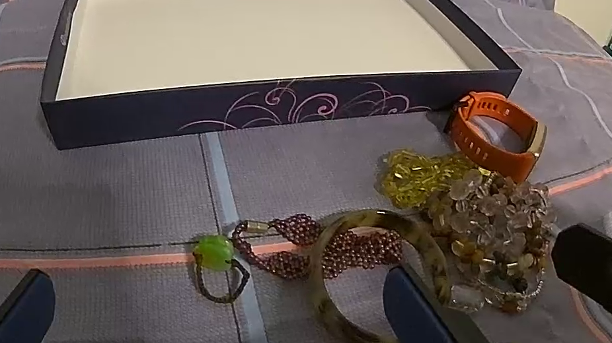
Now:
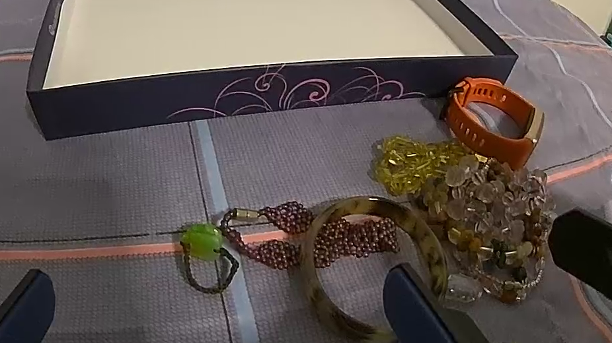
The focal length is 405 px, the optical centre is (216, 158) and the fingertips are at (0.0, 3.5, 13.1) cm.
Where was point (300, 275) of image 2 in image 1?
[308, 286]
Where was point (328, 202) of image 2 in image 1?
[336, 214]
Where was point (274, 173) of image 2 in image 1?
[284, 185]
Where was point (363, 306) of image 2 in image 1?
[369, 316]
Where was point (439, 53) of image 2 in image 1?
[445, 68]
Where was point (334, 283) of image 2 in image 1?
[341, 293]
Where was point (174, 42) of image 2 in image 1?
[184, 54]
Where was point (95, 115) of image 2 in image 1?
[107, 127]
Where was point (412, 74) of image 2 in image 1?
[417, 89]
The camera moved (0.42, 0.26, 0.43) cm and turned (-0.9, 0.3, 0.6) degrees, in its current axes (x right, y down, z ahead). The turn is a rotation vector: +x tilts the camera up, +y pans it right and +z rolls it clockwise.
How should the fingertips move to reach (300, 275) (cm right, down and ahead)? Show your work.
Same point in image 1: (308, 286)
Lens distortion: small
Without the rotation = (308, 286) rotated by (0.9, -0.3, -0.6) degrees = (307, 278)
Disparity in x = 307 - 300 = 7 px, too small to triangulate
Depth by eye ~ 14.8 cm
Right of the camera ~ 3.2 cm
Down from the camera ~ 4.5 cm
Offset = (right, down, depth) - fingertips = (3.2, 4.5, 14.8) - (0.0, 3.5, 13.1) = (3.2, 1.0, 1.7) cm
Between the fingers? maybe
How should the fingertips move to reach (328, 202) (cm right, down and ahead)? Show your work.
Same point in image 1: (336, 214)
Lens distortion: small
Without the rotation = (336, 214) rotated by (0.9, -0.3, -0.6) degrees = (334, 206)
Disparity in x = 334 - 328 = 6 px, too small to triangulate
Depth by eye ~ 17.3 cm
Right of the camera = (x - centre x) * depth / focal length = (328 - 216) * 17.3 / 405 = 4.8 cm
Down from the camera = (y - centre y) * depth / focal length = (202 - 158) * 17.3 / 405 = 1.9 cm
Offset = (right, down, depth) - fingertips = (4.8, 1.9, 17.3) - (0.0, 3.5, 13.1) = (4.8, -1.6, 4.2) cm
Between the fingers? no
